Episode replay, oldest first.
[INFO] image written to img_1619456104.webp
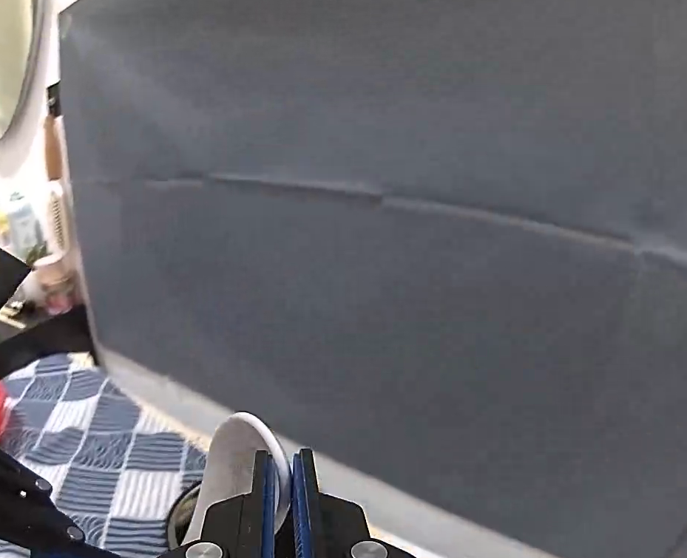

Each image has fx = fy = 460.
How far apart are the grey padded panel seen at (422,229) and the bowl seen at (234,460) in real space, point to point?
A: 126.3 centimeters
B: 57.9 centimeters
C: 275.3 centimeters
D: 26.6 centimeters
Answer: D
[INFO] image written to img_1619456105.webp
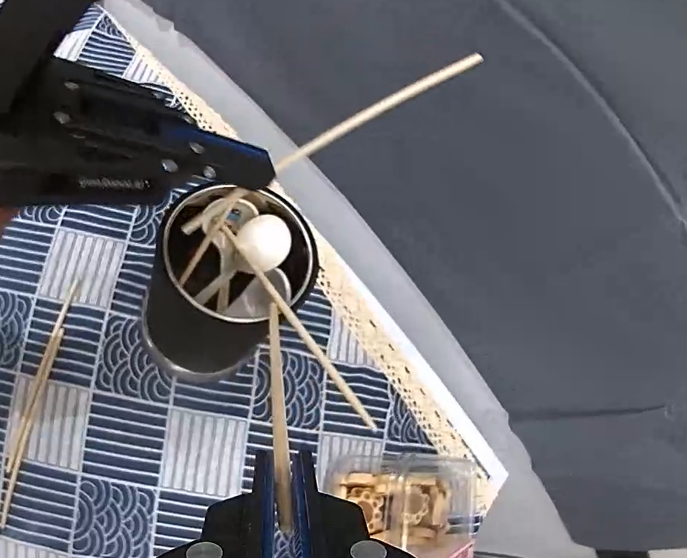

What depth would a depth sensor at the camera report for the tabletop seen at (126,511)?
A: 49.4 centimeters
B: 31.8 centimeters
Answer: B
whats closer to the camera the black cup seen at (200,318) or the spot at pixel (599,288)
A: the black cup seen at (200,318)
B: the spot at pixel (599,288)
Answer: A
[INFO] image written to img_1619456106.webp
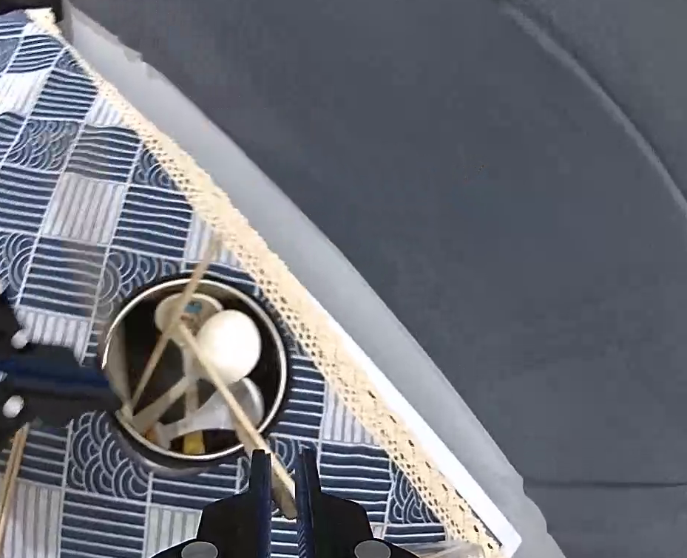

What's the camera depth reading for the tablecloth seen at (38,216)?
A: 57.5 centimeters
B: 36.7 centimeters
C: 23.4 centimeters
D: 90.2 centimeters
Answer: B
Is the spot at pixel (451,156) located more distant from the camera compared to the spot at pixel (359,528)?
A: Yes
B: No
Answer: A
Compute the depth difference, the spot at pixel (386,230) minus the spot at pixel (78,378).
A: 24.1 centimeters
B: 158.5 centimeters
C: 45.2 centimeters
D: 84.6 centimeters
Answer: A
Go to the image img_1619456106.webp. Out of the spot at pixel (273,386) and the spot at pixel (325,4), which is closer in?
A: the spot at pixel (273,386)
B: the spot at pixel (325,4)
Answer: A
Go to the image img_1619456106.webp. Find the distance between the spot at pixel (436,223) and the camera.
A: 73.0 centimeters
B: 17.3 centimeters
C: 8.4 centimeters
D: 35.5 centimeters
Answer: D
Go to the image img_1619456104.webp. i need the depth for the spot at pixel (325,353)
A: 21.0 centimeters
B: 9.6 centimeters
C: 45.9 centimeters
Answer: C
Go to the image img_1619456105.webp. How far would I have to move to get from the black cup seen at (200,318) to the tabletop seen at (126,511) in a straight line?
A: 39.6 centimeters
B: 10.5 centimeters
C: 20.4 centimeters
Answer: C
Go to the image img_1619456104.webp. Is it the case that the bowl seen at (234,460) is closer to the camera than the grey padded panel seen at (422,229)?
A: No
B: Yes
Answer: B
